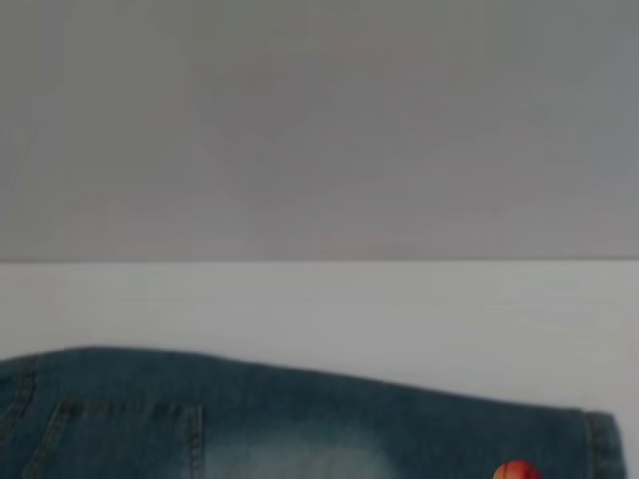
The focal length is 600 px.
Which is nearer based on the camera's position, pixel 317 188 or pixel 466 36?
pixel 466 36

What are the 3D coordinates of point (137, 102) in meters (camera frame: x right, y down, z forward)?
(-0.137, -0.101, 0.441)

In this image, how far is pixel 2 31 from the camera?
0.419 metres

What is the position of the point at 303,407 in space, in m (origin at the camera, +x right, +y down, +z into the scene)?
(-0.016, 0.113, 0.409)

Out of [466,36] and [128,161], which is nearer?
[466,36]

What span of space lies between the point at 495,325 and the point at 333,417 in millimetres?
134

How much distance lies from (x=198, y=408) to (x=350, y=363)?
112mm

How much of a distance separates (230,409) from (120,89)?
24.0cm

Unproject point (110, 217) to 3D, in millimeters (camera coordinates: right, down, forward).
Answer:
(-191, -21, 538)

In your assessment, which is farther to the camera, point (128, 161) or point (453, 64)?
point (128, 161)

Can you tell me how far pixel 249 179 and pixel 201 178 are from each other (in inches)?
1.58

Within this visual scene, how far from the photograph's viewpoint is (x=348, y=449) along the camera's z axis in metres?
0.379

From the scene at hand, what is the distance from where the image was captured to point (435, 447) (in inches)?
14.50

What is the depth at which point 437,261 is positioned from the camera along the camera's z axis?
0.499m

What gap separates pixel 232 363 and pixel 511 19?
0.299m

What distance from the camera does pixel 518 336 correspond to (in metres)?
0.423

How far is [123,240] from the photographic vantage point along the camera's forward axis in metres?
0.559

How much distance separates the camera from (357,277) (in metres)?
0.504

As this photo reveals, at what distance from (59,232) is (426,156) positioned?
0.351 meters

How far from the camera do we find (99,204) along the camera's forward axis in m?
0.528

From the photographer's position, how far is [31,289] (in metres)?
0.583
